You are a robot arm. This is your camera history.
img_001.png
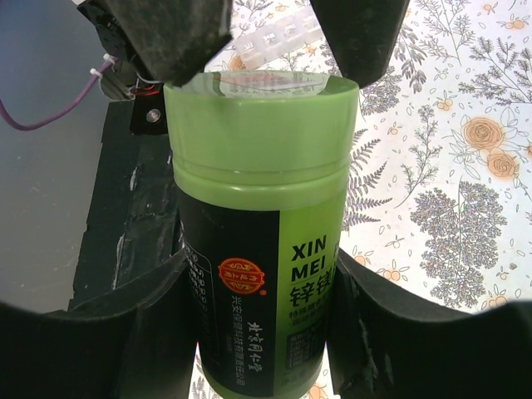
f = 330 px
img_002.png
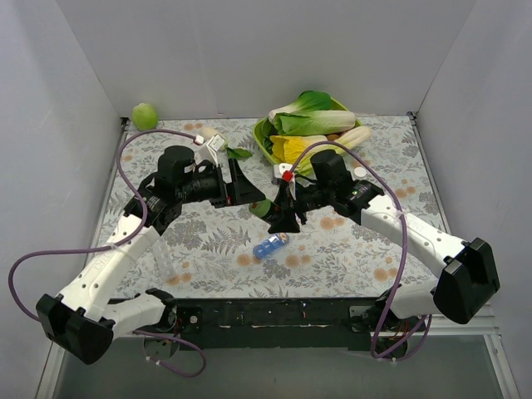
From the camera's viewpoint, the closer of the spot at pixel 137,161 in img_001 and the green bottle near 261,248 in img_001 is the green bottle near 261,248 in img_001.
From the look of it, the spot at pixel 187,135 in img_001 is 0.072 metres from the camera.
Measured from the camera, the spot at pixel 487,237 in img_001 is 0.321 metres away.
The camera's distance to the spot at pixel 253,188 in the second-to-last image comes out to 0.072 metres.
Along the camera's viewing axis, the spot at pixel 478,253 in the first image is 0.318 metres out.
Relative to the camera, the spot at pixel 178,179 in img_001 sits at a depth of 0.083 metres.
